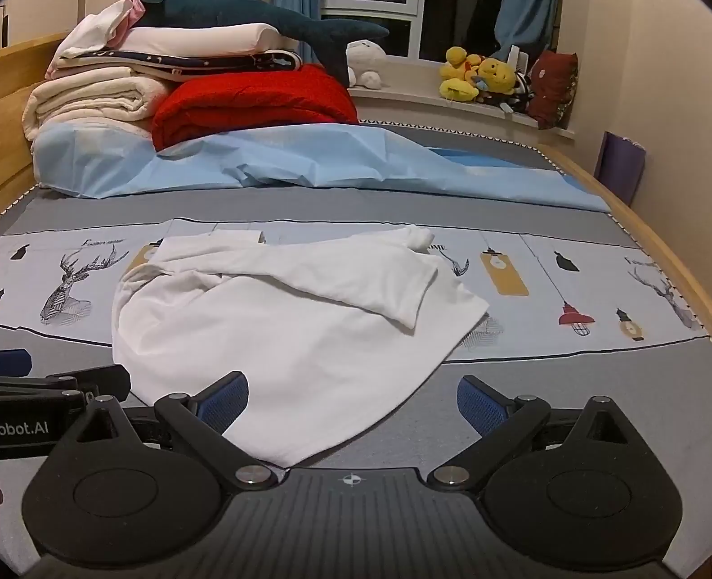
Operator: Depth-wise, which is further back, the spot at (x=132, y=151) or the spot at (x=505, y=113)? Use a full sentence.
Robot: Between the spot at (x=132, y=151) and the spot at (x=505, y=113), the object deeper in the scene is the spot at (x=505, y=113).
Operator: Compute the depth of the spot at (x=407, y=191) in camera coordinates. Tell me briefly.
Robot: The depth of the spot at (x=407, y=191) is 74.2 cm.
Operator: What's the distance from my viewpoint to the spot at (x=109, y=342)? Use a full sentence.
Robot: Looking through the camera, the spot at (x=109, y=342) is about 36.5 cm away.
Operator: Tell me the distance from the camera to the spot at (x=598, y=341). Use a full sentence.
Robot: As far as I can tell, the spot at (x=598, y=341) is 42.0 cm from the camera.
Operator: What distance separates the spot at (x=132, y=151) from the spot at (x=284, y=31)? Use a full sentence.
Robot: The 3D distance between the spot at (x=132, y=151) and the spot at (x=284, y=31) comes to 55.3 cm.
